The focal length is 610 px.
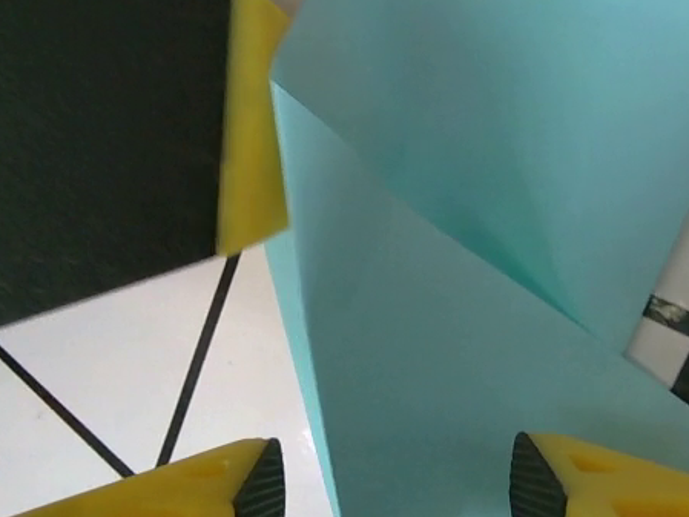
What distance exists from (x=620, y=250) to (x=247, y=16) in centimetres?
7.1

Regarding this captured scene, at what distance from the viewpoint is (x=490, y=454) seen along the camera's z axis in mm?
111

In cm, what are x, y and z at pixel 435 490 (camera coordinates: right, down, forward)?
(1.7, 4.4, 11.5)

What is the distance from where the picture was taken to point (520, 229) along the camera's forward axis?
11.0 centimetres

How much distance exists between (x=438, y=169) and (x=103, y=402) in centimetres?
11.9

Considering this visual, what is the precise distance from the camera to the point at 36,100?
71mm

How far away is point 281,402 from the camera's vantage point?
0.466ft

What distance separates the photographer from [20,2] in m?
0.069

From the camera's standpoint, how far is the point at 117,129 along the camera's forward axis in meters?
0.075

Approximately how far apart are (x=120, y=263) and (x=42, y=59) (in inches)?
0.99

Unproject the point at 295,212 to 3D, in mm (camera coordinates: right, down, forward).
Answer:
(-7, -7, 92)

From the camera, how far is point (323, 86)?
134 millimetres

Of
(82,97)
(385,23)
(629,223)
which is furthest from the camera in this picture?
(385,23)

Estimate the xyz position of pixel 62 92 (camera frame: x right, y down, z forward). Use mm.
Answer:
(-33, -19, 72)

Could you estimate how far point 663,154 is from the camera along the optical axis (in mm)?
98

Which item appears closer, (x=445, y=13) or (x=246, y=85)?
(x=246, y=85)

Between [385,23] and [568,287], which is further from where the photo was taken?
[385,23]

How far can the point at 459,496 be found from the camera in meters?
0.113

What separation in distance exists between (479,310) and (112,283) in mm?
63

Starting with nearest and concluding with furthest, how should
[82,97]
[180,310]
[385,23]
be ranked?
[82,97]
[385,23]
[180,310]

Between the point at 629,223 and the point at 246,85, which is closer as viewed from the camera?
the point at 246,85

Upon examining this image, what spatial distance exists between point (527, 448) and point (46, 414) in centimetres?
15.8

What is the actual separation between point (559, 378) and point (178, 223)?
6.9 cm
